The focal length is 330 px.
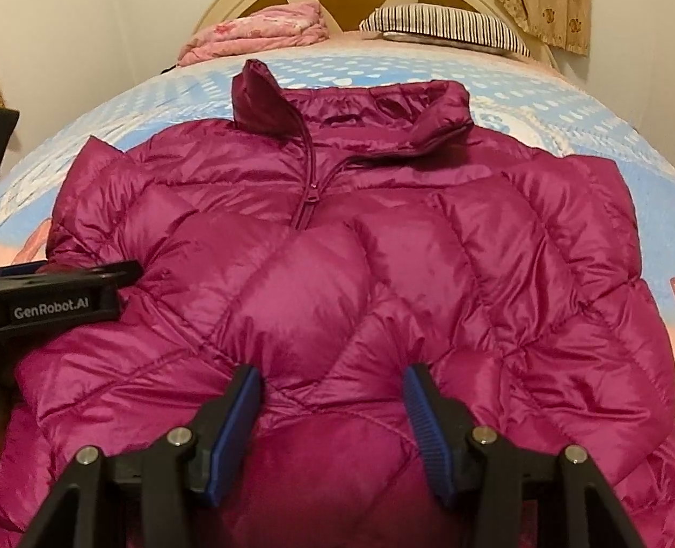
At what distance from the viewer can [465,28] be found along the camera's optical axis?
0.883 m

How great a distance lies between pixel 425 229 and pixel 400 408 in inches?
3.03

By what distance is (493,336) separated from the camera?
119 millimetres

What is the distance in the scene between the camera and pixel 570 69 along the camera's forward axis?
1.077m

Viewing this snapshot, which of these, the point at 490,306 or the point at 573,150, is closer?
the point at 490,306

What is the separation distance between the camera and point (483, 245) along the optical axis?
0.443 ft

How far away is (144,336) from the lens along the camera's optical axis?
0.113 meters

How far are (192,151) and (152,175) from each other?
0.129ft

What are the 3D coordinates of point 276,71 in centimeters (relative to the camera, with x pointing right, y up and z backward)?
(-12.3, 42.6, -58.6)

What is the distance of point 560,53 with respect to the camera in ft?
3.402

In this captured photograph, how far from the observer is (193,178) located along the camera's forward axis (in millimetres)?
208

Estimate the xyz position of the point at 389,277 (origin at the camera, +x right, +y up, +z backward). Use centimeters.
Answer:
(2.0, -0.1, -12.9)

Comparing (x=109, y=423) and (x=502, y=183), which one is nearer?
(x=109, y=423)

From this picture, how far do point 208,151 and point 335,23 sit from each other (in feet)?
4.847

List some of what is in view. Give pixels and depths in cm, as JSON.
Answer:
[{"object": "magenta jacket", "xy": [339, 267], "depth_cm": 13.1}]

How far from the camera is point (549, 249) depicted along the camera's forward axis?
126mm

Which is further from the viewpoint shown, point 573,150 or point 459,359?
point 573,150

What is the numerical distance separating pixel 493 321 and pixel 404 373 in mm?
46
